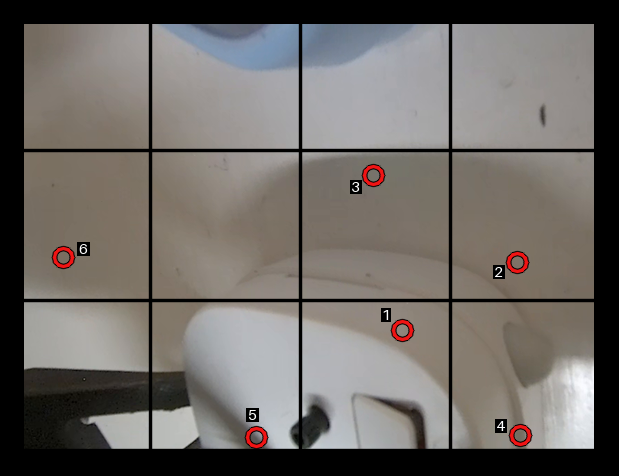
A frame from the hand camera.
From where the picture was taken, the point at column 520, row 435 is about 9 cm away.
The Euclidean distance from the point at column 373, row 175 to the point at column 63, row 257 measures 16 cm.
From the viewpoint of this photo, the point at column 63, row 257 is 23 cm away.
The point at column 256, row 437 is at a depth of 12 cm.
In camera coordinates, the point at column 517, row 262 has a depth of 10 cm.
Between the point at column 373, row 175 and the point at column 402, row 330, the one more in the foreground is the point at column 402, row 330.
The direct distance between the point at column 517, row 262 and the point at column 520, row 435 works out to 4 cm.
